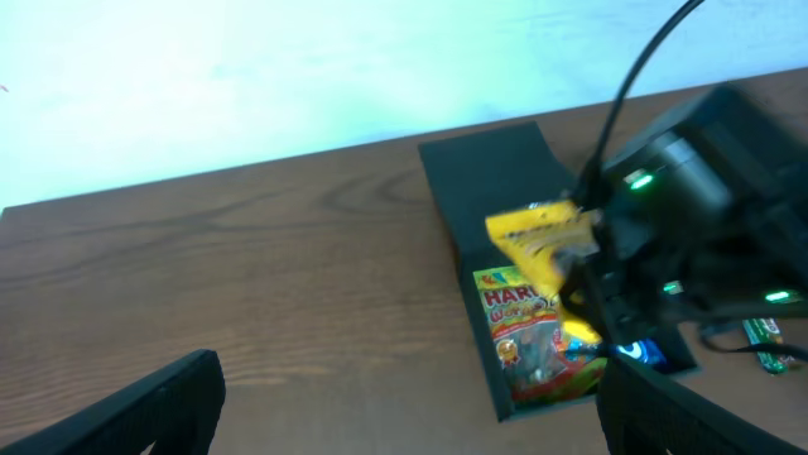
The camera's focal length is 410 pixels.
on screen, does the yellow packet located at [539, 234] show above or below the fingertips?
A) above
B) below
A) above
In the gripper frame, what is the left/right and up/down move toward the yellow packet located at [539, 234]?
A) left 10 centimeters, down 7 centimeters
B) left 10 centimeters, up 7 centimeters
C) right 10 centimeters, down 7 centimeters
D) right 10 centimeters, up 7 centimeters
C) right 10 centimeters, down 7 centimeters
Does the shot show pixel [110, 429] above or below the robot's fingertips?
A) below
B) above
A) below
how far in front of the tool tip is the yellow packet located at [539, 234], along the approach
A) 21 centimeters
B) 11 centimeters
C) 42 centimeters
A) 21 centimeters
